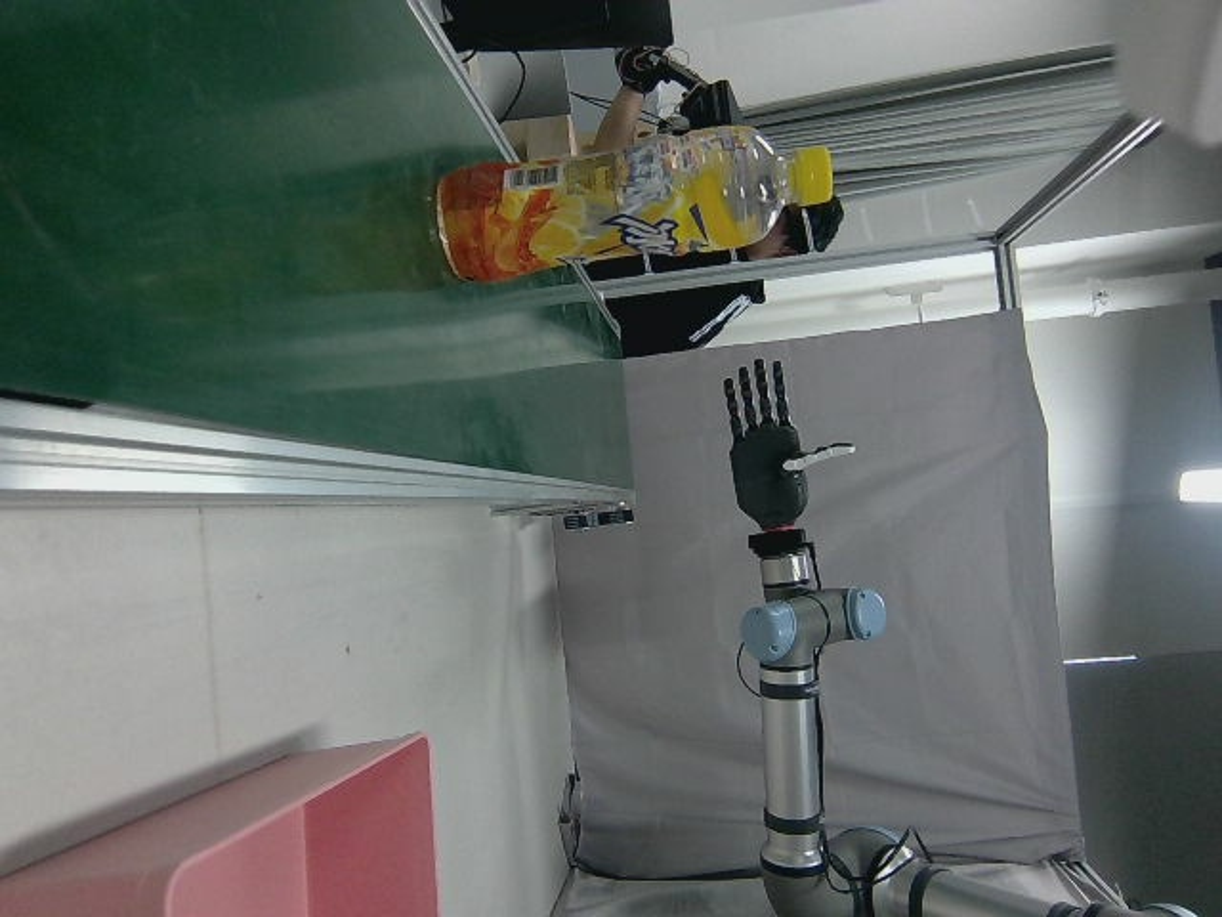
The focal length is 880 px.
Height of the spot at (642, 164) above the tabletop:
11.5 centimetres
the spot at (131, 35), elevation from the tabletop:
0.0 centimetres
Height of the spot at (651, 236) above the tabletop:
11.6 centimetres
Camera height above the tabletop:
13.8 centimetres
